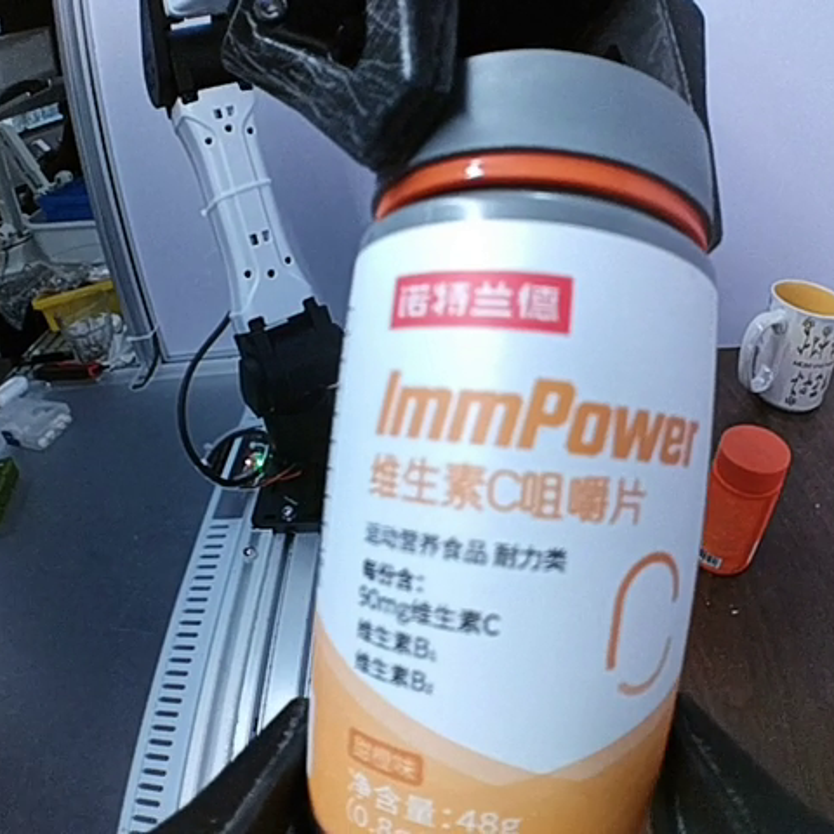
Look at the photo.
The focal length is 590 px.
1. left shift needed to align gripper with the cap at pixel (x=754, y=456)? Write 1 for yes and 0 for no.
0
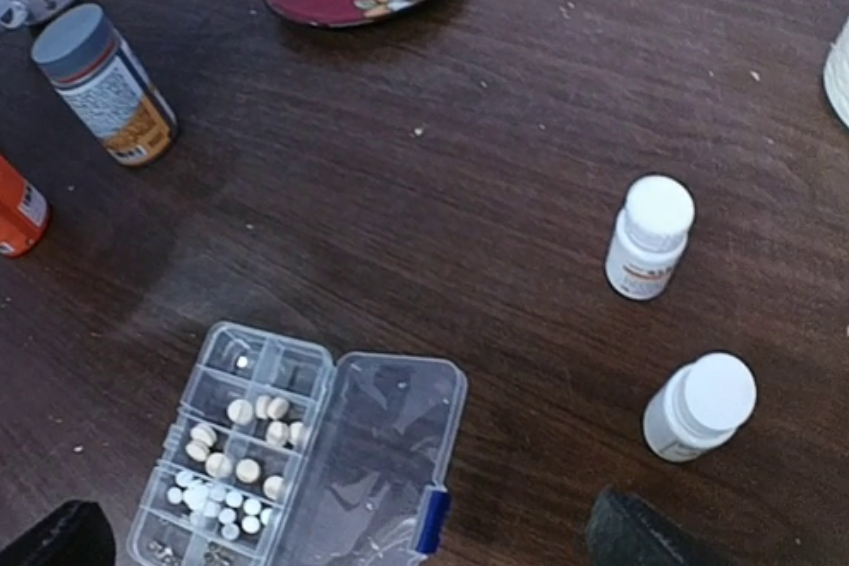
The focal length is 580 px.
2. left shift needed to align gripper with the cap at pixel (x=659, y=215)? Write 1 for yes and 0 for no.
0
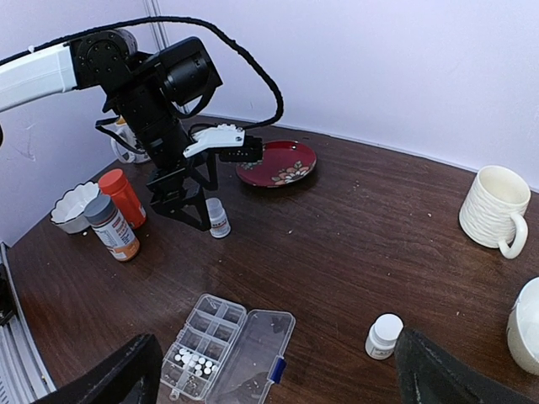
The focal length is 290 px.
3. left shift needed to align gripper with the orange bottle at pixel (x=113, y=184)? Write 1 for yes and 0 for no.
1
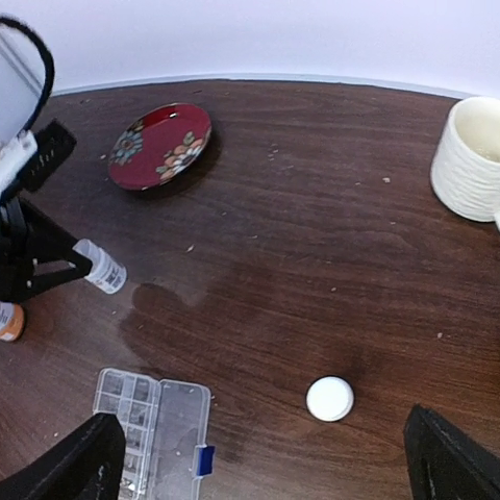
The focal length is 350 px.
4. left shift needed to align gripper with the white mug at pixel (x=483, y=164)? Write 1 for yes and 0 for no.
0
